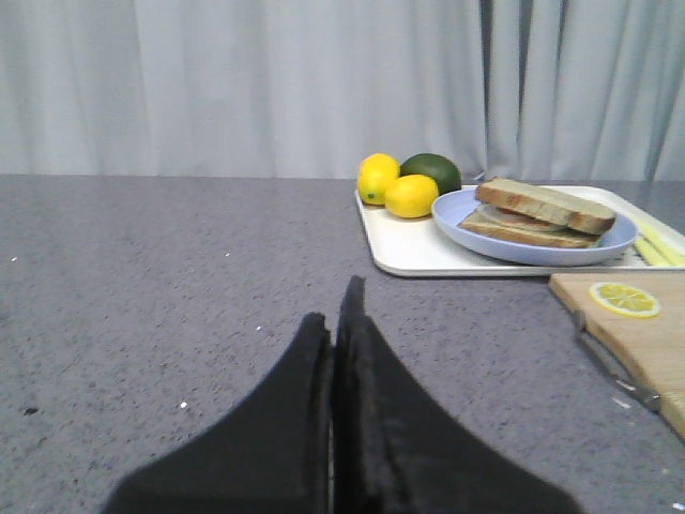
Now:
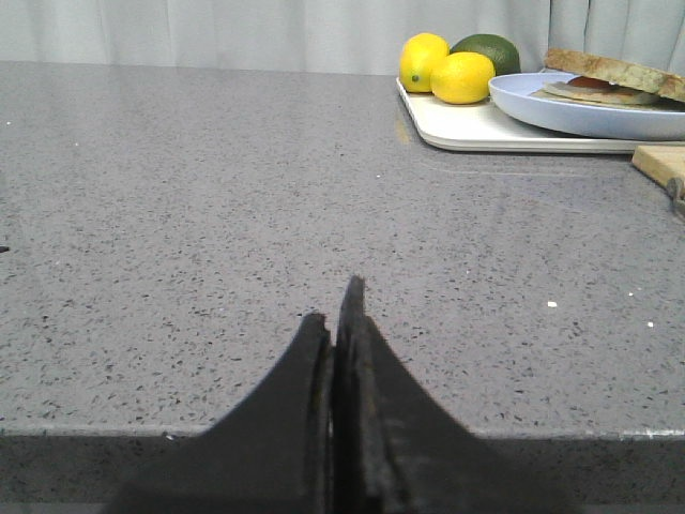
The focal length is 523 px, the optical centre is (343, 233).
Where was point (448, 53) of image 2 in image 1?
[399, 174]
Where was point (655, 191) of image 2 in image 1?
[565, 318]
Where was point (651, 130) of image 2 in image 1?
[562, 260]
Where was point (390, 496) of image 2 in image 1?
on the gripper
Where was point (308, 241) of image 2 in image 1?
hidden
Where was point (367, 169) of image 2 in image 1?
[330, 302]
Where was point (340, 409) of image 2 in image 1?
on the gripper
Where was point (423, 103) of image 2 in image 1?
[378, 218]
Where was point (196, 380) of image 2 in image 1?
out of view
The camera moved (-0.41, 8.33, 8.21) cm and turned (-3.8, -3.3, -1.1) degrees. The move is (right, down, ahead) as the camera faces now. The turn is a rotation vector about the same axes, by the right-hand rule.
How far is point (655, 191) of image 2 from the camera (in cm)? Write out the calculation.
Match in image 1: (565, 318)
Lens distortion: small
Without the rotation = (565, 318) rotated by (3.8, 3.3, 1.1) degrees = (598, 289)
Disparity in y = 289 - 191 = 98 px
Pixels from centre = 289 - 233 = 56 px
Depth = (focal length × move down - pixels from centre × move ahead) / disparity = (523 × 8.33 - 56 × 8.21) / 98 = (4356.59 - 459.76) / 98 = 3896.83 / 98 = 39.8 cm
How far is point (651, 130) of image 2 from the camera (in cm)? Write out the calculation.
Match in image 1: (562, 260)
Lens distortion: small
Without the rotation = (562, 260) rotated by (3.8, 3.3, 1.1) degrees = (598, 230)
Disparity in y = 230 - 130 = 100 px
Pixels from centre = 230 - 233 = -3 px
Depth = (focal length × move down - pixels from centre × move ahead) / disparity = (523 × 8.33 - (-3) × 8.21) / 100 = (4356.59 - (-24.63)) / 100 = 4381.22 / 100 = 43.8 cm
